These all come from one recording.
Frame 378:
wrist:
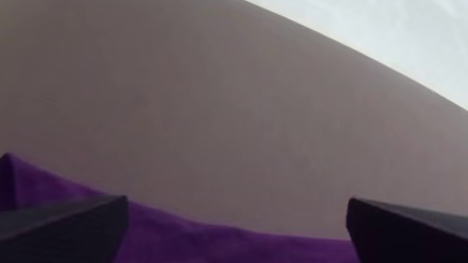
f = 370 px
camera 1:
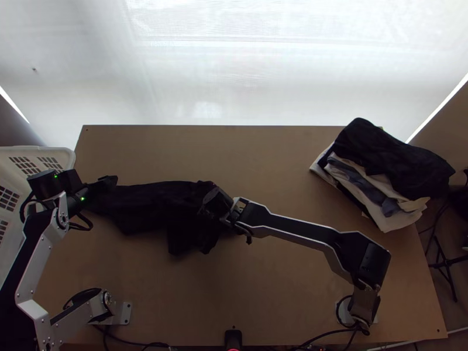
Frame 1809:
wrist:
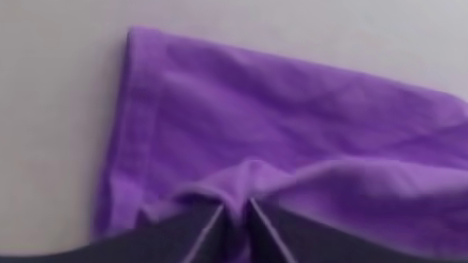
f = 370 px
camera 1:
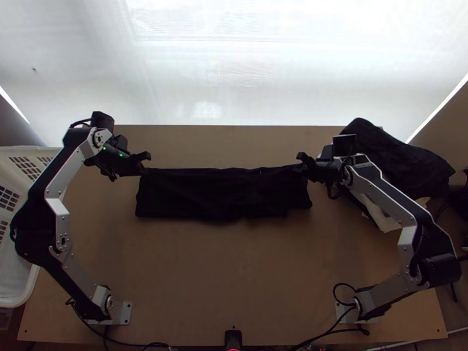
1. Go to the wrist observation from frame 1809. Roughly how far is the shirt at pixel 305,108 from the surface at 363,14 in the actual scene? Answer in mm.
82 millimetres
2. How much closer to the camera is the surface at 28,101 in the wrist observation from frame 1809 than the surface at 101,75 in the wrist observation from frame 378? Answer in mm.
121 millimetres
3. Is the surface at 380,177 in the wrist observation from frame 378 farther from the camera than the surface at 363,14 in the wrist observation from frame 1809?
yes
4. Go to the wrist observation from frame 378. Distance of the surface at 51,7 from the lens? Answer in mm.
301 millimetres
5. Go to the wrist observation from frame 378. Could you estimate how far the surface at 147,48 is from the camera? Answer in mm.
318 millimetres
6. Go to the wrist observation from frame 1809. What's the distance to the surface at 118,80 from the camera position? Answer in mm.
178 millimetres
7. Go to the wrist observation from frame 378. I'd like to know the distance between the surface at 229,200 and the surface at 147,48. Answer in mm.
153 millimetres
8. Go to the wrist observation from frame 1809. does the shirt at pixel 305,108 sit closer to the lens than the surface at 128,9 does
no
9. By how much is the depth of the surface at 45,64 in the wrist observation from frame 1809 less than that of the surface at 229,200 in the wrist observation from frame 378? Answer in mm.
103 millimetres
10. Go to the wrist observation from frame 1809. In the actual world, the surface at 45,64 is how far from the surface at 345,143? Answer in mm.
177 millimetres
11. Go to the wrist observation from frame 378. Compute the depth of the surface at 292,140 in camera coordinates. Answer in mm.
324 millimetres
